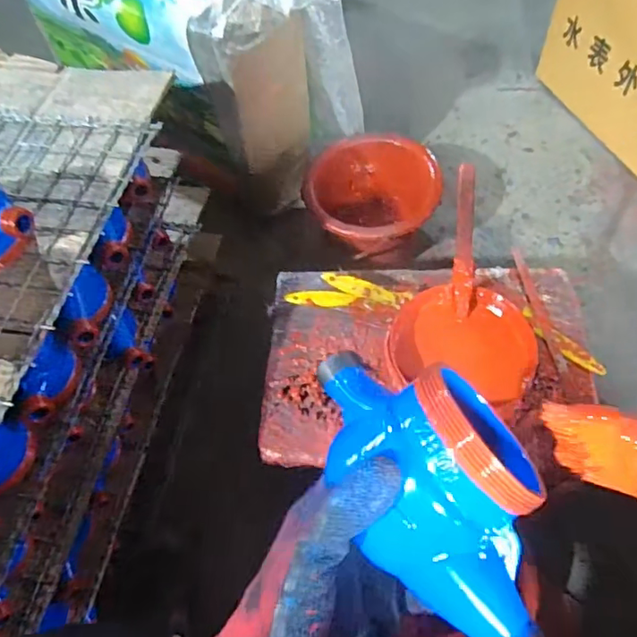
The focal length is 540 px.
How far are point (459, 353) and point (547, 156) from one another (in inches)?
27.20

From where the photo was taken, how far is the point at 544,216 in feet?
3.20

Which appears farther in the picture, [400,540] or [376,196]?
[376,196]

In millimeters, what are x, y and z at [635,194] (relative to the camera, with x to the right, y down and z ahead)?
(582, -227, 962)

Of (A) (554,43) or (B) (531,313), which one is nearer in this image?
(B) (531,313)

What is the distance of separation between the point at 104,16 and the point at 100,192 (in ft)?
1.27

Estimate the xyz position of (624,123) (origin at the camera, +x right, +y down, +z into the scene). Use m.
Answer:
(0.558, -0.357, 0.960)

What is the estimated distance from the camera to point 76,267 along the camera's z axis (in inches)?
19.89

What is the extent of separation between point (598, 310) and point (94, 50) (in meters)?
0.97

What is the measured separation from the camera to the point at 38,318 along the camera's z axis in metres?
0.49

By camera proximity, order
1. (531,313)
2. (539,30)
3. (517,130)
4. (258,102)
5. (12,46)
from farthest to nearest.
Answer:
(12,46) → (539,30) → (517,130) → (258,102) → (531,313)

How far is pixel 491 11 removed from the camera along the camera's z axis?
132.6cm

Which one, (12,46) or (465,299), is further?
(12,46)

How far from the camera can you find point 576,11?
38.38 inches

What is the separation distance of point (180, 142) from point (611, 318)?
2.545 feet

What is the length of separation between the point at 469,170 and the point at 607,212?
61.2cm

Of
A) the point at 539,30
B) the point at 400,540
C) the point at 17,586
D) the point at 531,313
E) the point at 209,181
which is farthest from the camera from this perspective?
the point at 539,30

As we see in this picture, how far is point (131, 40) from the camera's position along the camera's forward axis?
0.81m

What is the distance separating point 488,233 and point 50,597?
84.4 cm

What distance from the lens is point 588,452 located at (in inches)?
7.96

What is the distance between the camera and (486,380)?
0.54m

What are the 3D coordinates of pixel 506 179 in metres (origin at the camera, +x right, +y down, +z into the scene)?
(0.365, -0.269, 1.025)

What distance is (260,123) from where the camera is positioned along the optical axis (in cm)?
85.6
